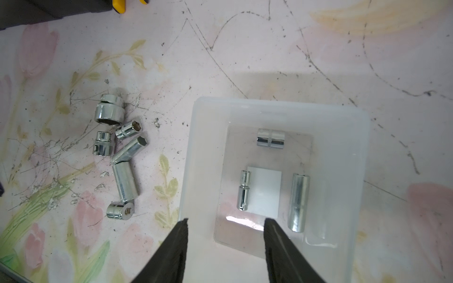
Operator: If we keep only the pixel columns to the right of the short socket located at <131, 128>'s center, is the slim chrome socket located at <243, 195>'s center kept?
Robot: yes
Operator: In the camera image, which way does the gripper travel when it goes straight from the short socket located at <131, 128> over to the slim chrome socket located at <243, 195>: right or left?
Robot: right
